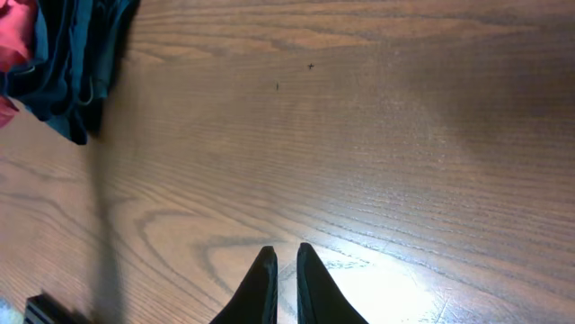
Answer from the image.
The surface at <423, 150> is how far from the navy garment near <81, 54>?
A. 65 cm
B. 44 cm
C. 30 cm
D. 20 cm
B
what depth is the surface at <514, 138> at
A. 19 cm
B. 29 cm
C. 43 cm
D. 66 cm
A
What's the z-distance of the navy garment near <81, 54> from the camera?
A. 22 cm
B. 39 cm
B
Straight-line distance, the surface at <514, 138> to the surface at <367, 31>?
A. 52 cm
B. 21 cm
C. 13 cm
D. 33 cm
C
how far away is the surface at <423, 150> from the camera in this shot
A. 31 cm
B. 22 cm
B
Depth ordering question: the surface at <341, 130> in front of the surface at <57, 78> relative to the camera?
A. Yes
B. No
A
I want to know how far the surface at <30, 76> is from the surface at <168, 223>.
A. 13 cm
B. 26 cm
B
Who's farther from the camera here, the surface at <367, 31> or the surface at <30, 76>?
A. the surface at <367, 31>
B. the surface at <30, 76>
B
